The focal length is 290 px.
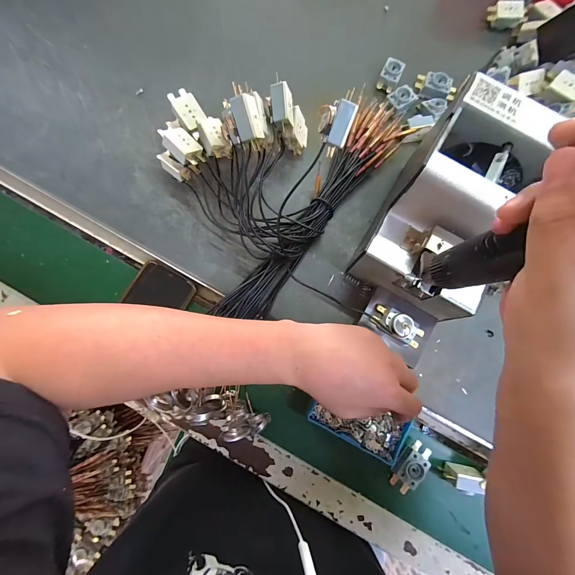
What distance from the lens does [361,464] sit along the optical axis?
0.37m

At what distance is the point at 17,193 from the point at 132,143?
0.19m

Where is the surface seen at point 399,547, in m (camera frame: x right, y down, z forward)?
(0.130, 0.303, 0.333)

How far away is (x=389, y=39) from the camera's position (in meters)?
0.46

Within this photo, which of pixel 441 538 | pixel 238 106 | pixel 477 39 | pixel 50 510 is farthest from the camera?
pixel 477 39

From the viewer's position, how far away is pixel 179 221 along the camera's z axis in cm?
37.1

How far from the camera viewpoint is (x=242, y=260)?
0.37 meters

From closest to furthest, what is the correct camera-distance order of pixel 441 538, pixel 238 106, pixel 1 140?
pixel 238 106
pixel 441 538
pixel 1 140

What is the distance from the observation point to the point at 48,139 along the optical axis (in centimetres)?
38.7

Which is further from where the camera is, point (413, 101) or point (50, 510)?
point (413, 101)

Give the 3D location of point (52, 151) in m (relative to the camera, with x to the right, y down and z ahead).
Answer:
(-0.314, -0.182, 0.383)

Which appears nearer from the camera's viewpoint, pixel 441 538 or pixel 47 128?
pixel 441 538

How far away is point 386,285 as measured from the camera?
1.082 feet

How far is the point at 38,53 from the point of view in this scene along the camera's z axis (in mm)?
409

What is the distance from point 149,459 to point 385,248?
31.59 inches

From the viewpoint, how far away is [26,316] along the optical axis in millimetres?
196

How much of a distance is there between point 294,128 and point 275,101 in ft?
0.13

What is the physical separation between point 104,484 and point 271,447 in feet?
1.30

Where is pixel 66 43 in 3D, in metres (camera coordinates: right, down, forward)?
(-0.315, -0.348, 0.409)

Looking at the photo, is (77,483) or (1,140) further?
(77,483)

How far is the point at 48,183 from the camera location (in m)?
0.38

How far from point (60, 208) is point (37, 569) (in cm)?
39.6

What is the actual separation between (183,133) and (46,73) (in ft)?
0.84
